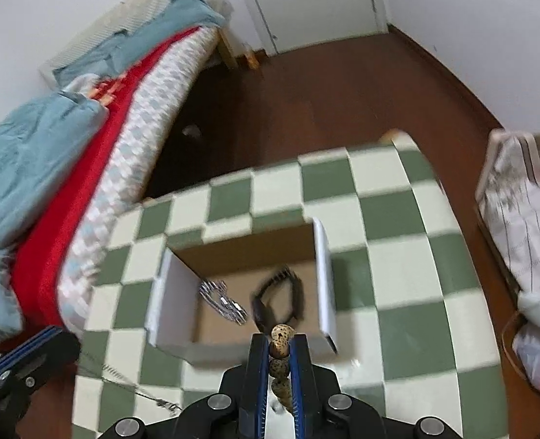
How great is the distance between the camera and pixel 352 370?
259 mm

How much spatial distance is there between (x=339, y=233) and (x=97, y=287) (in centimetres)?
41.2

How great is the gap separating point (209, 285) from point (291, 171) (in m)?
0.211

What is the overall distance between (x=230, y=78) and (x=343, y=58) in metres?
0.805

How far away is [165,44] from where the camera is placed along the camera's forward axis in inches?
54.60

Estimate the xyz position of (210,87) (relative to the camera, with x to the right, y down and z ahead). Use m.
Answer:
(-0.423, -0.959, 1.990)

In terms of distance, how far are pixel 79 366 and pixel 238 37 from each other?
2.227 metres

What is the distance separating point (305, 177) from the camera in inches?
17.36

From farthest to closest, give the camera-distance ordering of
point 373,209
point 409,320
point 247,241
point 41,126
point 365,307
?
point 41,126 > point 373,209 > point 247,241 > point 365,307 > point 409,320

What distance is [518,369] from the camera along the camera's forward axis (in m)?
0.480

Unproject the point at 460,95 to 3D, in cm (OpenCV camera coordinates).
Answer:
(88.9, -63.5, 113.9)

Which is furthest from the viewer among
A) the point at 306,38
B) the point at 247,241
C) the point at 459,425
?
the point at 306,38

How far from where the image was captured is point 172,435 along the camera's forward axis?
0.058 m

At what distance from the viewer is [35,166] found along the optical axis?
66.9cm

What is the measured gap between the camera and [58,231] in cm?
54.4

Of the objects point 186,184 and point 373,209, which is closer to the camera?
point 373,209

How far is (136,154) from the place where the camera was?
2.406 feet

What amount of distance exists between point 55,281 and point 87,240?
0.364 ft

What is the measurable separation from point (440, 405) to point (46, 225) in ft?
2.658

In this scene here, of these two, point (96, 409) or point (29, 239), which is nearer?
point (96, 409)

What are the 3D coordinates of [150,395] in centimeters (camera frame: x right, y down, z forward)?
(-15.3, 21.3, 30.6)

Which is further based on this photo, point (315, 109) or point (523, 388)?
point (315, 109)

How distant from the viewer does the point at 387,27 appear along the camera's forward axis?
1.812 metres
